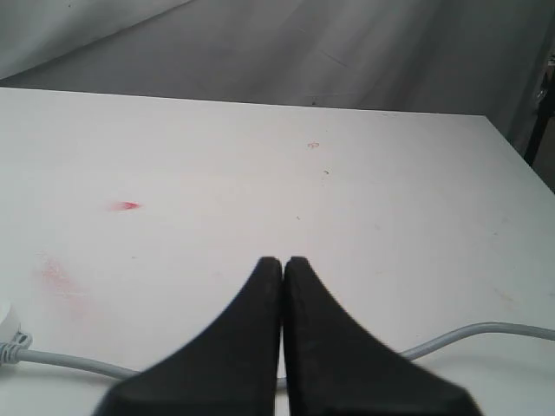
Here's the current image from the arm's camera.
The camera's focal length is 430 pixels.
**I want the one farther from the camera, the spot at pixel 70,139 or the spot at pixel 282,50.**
the spot at pixel 282,50

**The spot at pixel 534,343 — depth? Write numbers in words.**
three hundred twenty-eight millimetres

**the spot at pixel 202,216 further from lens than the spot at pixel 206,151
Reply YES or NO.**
NO

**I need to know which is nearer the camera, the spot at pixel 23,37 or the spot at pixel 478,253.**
the spot at pixel 478,253

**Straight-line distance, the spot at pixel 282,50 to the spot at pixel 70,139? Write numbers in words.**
five hundred twenty-one millimetres

